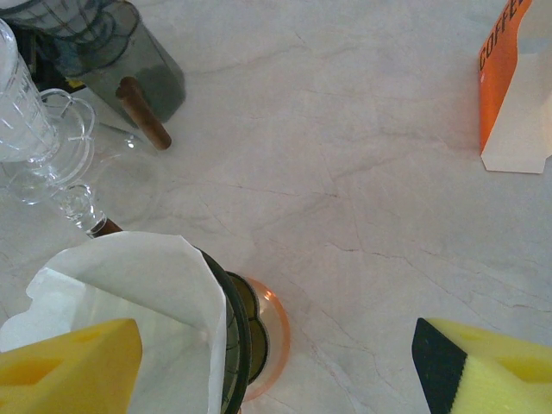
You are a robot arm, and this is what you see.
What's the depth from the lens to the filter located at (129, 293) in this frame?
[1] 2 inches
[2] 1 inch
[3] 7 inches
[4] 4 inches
3
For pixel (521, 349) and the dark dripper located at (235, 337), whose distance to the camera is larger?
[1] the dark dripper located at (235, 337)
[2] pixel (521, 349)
1
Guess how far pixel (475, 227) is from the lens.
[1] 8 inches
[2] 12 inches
2
